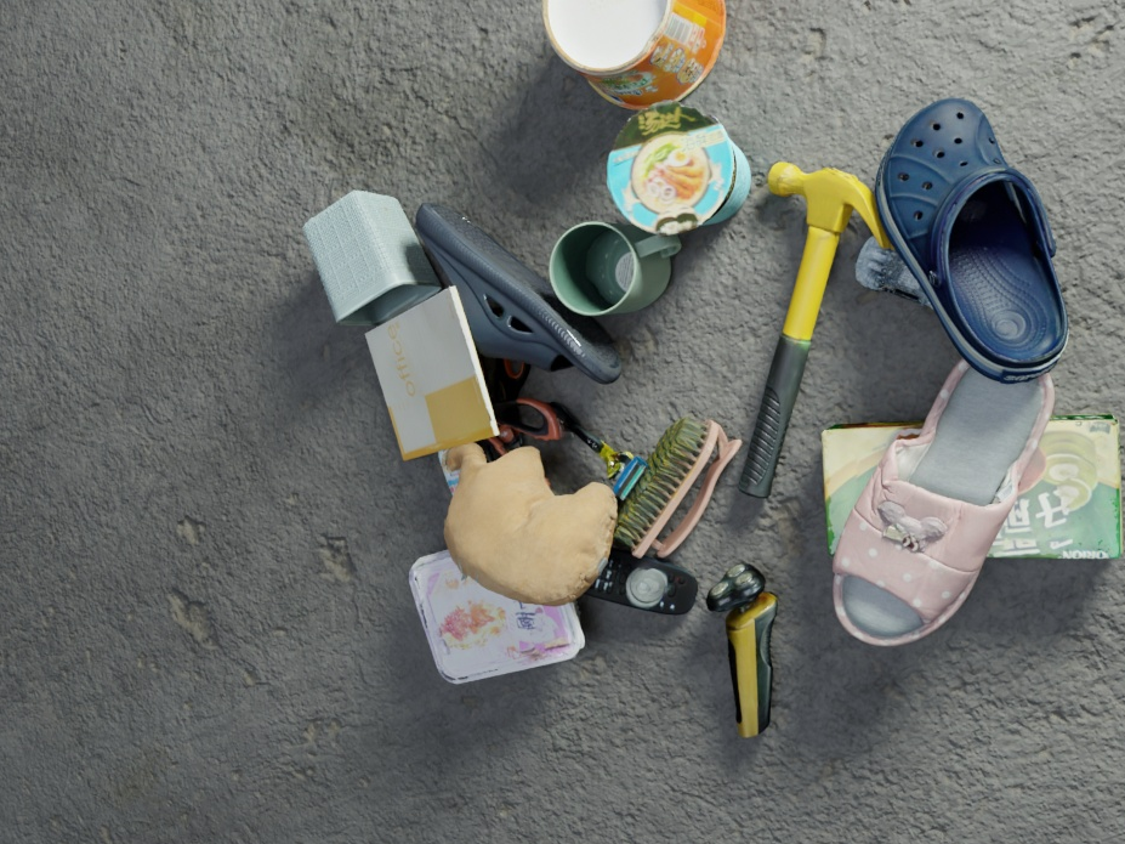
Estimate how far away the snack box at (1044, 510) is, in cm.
95.0
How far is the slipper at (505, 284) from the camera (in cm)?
107.1
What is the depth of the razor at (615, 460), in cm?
108.4
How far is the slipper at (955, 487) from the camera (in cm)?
90.3
